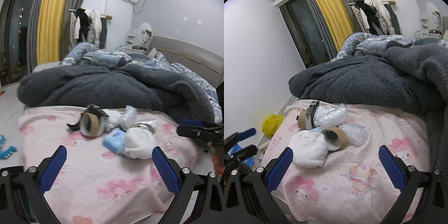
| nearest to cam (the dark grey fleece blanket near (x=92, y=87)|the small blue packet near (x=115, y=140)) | the small blue packet |
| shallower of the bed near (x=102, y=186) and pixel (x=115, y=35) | the bed near (x=102, y=186) |
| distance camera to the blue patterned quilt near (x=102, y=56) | 59 cm |
